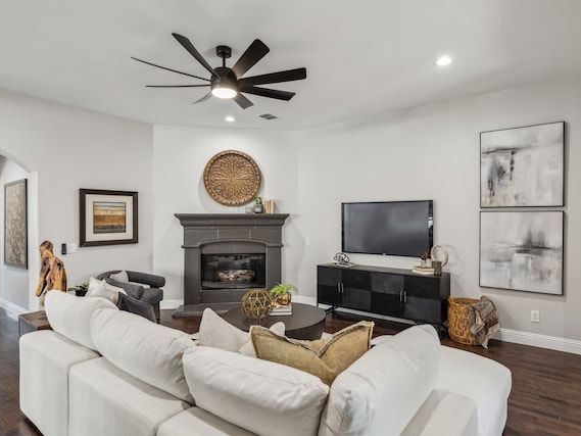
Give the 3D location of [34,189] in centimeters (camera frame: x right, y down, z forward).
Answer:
(-303, -34, 436)

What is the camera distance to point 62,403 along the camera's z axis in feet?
6.32

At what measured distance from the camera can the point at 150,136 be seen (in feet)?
17.8

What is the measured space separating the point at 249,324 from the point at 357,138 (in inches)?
124

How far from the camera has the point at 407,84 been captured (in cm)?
375

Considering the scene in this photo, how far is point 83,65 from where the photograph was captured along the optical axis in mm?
3418

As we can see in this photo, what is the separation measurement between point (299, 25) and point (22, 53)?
245cm

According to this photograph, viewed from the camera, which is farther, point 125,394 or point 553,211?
point 553,211

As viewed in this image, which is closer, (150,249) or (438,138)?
(438,138)

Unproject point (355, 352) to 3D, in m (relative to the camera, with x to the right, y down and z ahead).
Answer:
(0.26, 0.53, 1.42)

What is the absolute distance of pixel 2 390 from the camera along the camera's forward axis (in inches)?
115

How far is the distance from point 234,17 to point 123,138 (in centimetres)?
320

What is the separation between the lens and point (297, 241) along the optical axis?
18.8ft

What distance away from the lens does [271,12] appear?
252cm

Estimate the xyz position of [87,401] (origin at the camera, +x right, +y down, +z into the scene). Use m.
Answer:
(-0.95, 0.86, 1.72)

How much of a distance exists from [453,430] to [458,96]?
3.79 metres

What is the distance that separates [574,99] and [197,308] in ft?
16.8

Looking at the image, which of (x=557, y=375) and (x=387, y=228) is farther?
(x=387, y=228)

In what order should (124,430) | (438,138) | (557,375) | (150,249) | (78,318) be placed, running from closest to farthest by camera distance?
1. (124,430)
2. (78,318)
3. (557,375)
4. (438,138)
5. (150,249)

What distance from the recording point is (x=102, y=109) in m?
4.75

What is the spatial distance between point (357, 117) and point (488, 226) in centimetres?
225

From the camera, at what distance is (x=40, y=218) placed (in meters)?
4.33

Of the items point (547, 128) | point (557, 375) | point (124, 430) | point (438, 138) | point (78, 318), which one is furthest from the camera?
point (438, 138)
